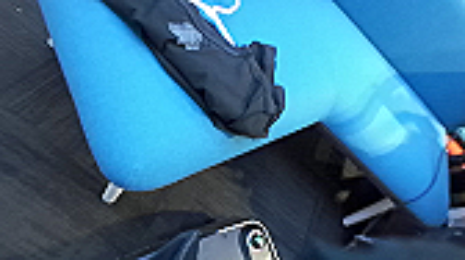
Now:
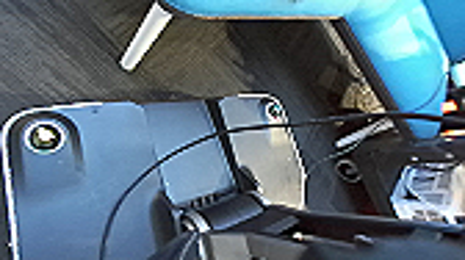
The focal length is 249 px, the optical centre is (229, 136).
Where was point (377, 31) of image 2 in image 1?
[357, 131]
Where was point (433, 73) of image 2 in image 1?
[428, 153]
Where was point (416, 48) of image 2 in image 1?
[402, 136]
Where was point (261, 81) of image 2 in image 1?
[251, 175]
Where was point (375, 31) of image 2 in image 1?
[355, 130]
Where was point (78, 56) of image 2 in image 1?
[60, 202]
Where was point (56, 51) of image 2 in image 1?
[37, 202]
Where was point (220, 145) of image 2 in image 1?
out of view
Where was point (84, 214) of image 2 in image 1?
out of view
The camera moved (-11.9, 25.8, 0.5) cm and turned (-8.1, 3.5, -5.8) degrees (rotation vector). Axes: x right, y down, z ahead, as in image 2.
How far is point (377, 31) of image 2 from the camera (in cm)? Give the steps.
Same point in image 1: (357, 131)
Lens distortion: small
With the camera's turn undone = (357, 131) rotated by (8.1, -3.5, 5.8) degrees = (341, 108)
Disparity in y = 108 − 31 = 77 px
Pixels from centre = 108 − 136 = -28 px
Depth = (focal length × move down − pixels from centre × move ahead) / disparity = (249 × 25.8 − (-28) × 0.5) / 77 = (6424.2 − (-14)) / 77 = 6438.2 / 77 = 83.6 cm
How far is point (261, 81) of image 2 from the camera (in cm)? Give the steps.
Same point in image 1: (251, 175)
Lens distortion: small
With the camera's turn undone = (251, 175) rotated by (8.1, -3.5, 5.8) degrees = (233, 141)
Disparity in y = 141 − 81 = 60 px
Pixels from centre = 141 − 136 = 5 px
Depth = (focal length × move down − pixels from centre × move ahead) / disparity = (249 × 25.8 − 5 × 0.5) / 60 = (6424.2 − 2.5) / 60 = 6421.7 / 60 = 107.0 cm
